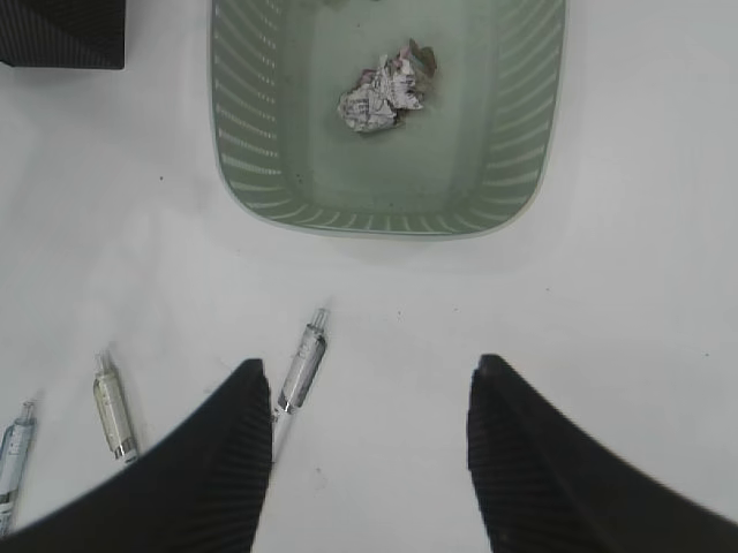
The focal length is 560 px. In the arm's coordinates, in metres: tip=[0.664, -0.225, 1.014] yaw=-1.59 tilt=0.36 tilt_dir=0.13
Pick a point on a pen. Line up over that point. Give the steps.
Pen: at (306, 362)
Where the gripper would land: (378, 270)
Error right in the picture ≈ -0.043 m
Error up in the picture ≈ -0.054 m
Picture right, in the arm's axes = (cos(yaw), sin(yaw)) = (cos(-1.59), sin(-1.59)) = (-0.019, -1.000)
Picture up, in the arm's axes = (-sin(yaw), cos(yaw)) = (1.000, -0.019)
Move = error right * picture right + error up * picture up = -0.043 * (-0.019, -1.000) + (-0.054) * (1.000, -0.019) = (-0.053, 0.044) m
Goal = tip + move = (0.664, -0.225) + (-0.053, 0.044) = (0.611, -0.181) m
Length of the move = sqrt((-0.053)^2 + 0.044^2) = 0.069 m
Lined up before the move (within 0.02 m)? 0.069 >= 0.02, so no
